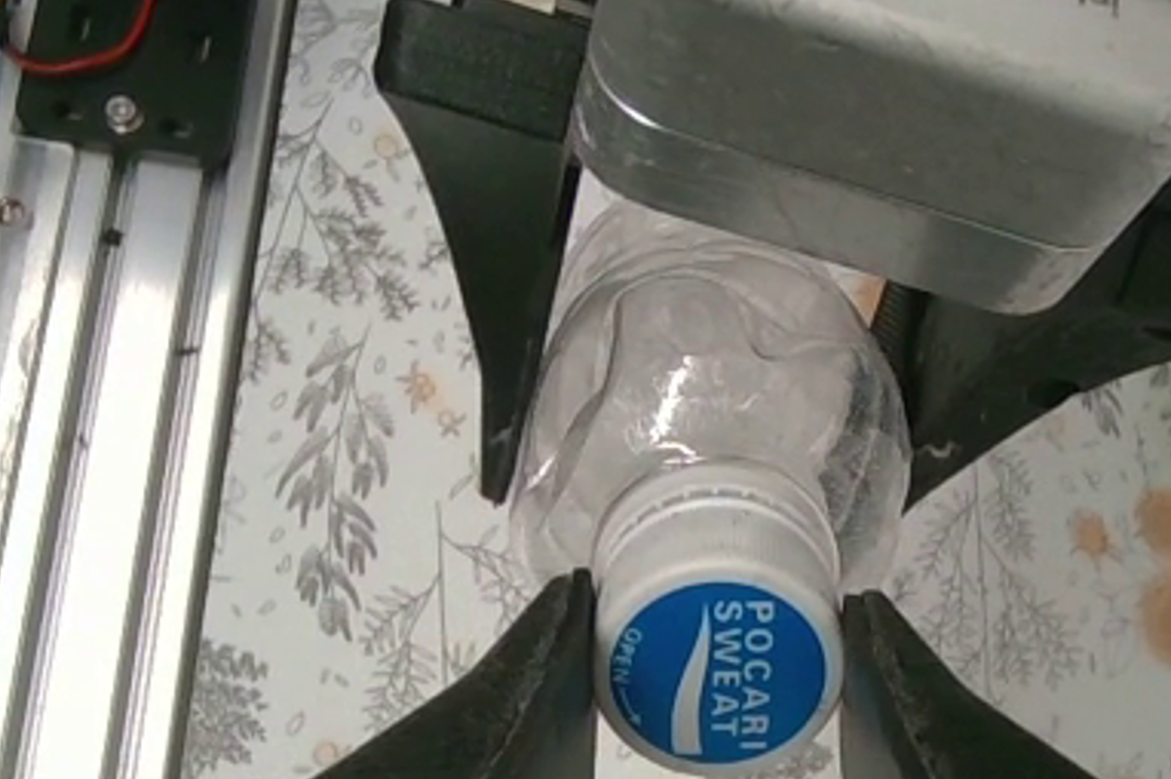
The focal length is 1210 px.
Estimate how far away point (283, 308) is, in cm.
43.3
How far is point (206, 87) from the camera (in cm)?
43.8
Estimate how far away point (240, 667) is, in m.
0.399
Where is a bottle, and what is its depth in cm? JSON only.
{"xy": [715, 449], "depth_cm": 17.2}
